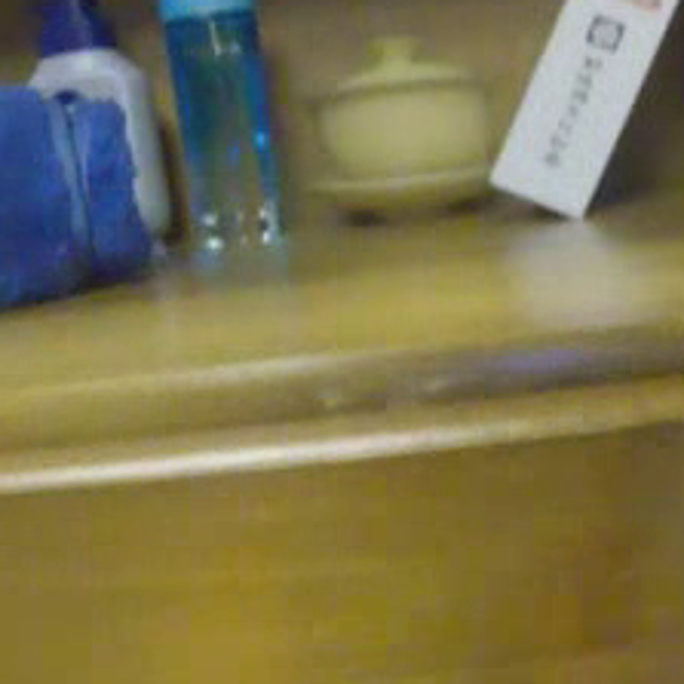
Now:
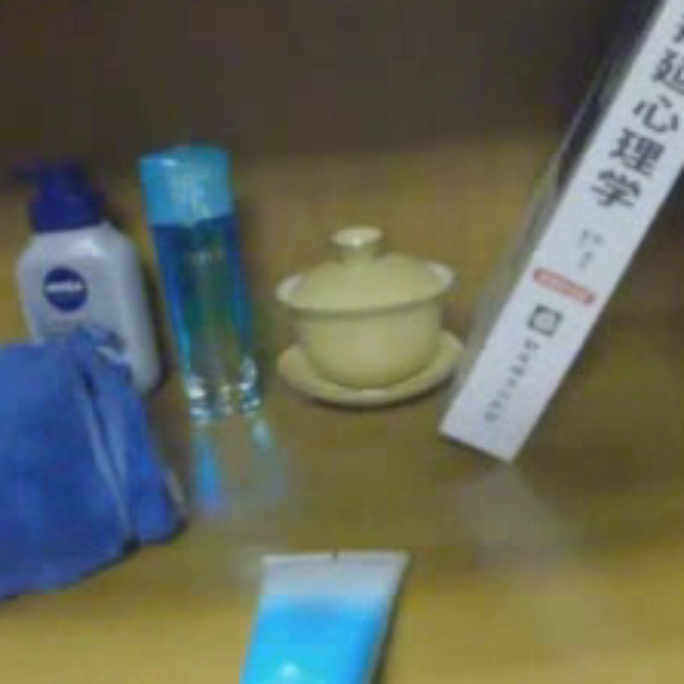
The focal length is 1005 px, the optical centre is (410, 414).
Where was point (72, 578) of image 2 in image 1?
[6, 297]
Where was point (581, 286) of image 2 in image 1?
out of view
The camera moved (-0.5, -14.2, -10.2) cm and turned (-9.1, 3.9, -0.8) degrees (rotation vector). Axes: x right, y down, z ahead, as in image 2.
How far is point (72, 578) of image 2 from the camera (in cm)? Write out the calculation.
Match in image 1: (6, 297)
Lens distortion: too large to triangulate
Depth by eye ≈ 33.9 cm
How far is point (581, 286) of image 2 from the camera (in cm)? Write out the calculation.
Match in image 1: out of view, so can't triangulate
Depth by eye ≈ 37.3 cm
